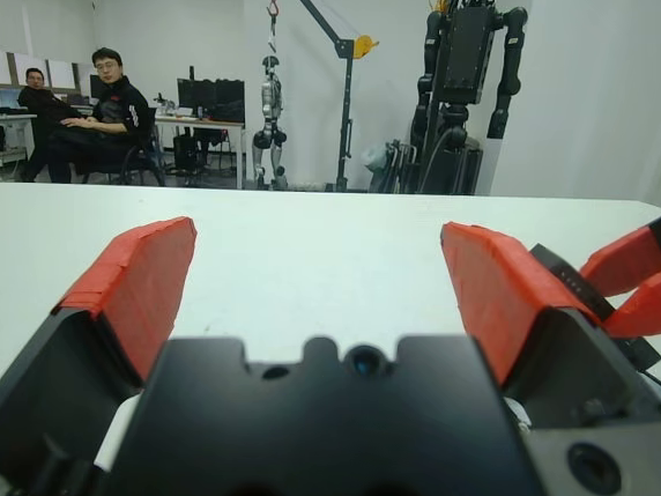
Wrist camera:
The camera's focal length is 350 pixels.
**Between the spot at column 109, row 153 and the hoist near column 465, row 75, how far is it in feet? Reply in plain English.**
That's roughly 6.8 ft.

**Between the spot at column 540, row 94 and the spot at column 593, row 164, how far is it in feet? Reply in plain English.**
That's roughly 1.6 ft.

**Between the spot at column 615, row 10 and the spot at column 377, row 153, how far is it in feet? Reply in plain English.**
That's roughly 4.3 ft.

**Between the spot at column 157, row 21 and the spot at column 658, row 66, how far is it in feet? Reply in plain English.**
That's roughly 11.6 ft.

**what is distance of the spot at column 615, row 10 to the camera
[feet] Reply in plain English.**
It's 5.6 ft away.

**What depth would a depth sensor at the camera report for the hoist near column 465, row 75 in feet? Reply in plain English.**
Somewhere near 4.6 ft.

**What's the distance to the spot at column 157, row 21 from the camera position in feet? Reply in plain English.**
Depth: 9.8 ft.

